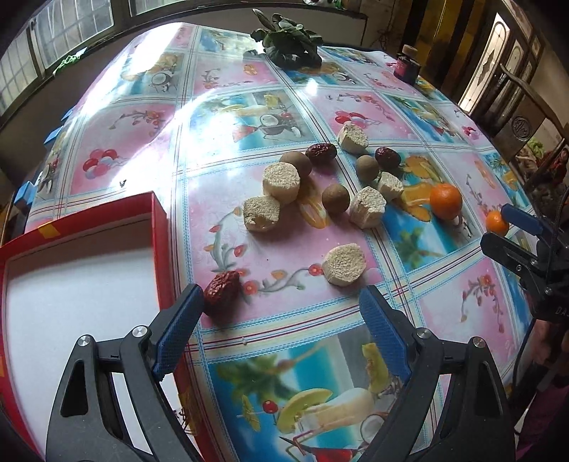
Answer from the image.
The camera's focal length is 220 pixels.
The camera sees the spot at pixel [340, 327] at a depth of 126 mm.
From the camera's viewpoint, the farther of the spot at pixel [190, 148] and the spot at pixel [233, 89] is the spot at pixel [233, 89].
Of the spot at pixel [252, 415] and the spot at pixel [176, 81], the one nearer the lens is the spot at pixel [252, 415].
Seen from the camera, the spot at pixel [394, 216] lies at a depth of 169 mm.
